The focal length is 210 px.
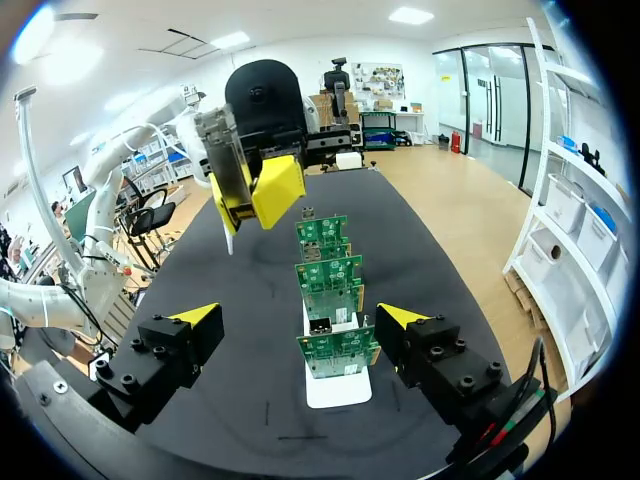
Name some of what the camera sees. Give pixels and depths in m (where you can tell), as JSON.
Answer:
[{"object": "port boards", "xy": [335, 288], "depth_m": 0.219}, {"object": "module", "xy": [228, 239]}]

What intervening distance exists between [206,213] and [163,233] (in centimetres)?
214.7

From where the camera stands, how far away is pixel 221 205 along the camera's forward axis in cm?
9.3

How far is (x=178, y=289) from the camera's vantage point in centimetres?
40.0

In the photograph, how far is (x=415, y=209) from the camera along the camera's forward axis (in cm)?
182.0

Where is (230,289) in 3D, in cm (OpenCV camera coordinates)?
(-15.0, 10.8, 38.4)

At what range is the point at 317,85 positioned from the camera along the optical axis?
3253 mm

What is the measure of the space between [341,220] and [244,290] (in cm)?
23.5

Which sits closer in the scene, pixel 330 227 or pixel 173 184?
pixel 330 227

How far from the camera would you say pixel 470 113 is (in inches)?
104.22

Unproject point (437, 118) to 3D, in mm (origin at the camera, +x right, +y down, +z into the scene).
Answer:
(2836, -2533, 3470)

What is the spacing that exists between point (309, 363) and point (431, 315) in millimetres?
210

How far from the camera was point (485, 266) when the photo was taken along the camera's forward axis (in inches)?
43.77

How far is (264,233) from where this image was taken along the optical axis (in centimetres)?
52.3

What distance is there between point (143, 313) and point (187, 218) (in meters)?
2.465

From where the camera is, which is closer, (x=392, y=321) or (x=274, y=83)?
(x=392, y=321)

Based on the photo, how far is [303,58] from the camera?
9.630ft
